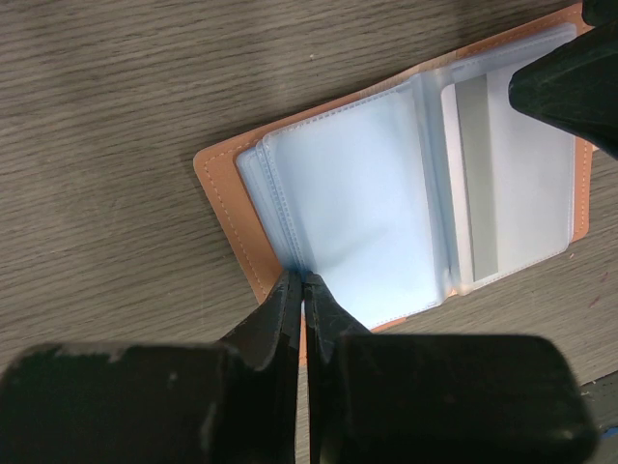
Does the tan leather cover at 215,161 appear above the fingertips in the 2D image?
Yes.

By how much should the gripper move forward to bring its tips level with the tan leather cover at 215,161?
0.7 in in the pointing direction.

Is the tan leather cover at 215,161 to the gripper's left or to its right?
I'd say left.

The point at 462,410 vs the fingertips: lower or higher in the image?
In the image, the point at 462,410 appears lower than the fingertips.

